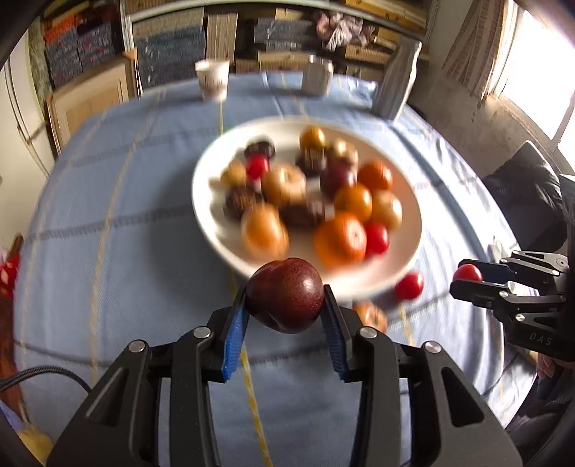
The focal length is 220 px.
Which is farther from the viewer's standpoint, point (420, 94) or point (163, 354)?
point (420, 94)

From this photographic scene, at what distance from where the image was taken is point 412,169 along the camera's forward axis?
322 millimetres

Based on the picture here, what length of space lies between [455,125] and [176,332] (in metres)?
1.815

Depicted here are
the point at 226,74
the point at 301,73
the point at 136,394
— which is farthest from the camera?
the point at 301,73

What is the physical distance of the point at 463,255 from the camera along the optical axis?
0.237m

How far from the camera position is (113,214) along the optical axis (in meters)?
0.217

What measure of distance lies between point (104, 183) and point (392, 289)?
1.327 ft

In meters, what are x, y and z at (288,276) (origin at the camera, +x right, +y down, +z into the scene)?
(0.002, 0.018, 0.101)

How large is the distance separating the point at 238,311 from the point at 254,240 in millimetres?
82

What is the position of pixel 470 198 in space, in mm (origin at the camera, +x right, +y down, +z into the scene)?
(354, -74, 305)

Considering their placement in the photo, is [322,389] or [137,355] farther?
[322,389]

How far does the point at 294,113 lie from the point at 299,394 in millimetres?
427

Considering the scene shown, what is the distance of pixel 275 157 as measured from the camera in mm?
276

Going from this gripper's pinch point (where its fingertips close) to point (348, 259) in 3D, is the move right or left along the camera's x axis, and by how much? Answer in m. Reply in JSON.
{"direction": "right", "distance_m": 0.053}

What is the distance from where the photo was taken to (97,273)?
0.176 m

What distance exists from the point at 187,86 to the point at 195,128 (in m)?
0.231

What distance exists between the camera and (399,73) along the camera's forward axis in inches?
12.57

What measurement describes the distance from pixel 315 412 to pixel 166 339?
0.142 metres

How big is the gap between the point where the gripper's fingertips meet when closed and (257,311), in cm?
3.2

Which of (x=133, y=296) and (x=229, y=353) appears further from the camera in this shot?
(x=133, y=296)

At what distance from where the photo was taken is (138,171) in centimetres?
25.9

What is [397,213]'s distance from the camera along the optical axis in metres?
0.206

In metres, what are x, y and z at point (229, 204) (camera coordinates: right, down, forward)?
(-0.051, -0.031, 0.201)

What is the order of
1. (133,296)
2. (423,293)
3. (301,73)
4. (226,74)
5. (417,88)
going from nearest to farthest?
(133,296) → (423,293) → (226,74) → (301,73) → (417,88)

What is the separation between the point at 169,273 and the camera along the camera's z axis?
0.191 metres

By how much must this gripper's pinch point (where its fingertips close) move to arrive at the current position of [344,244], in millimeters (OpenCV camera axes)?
(48, -29, 40)

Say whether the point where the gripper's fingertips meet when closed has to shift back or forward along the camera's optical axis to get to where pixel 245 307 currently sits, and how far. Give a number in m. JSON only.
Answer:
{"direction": "back", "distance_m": 0.025}
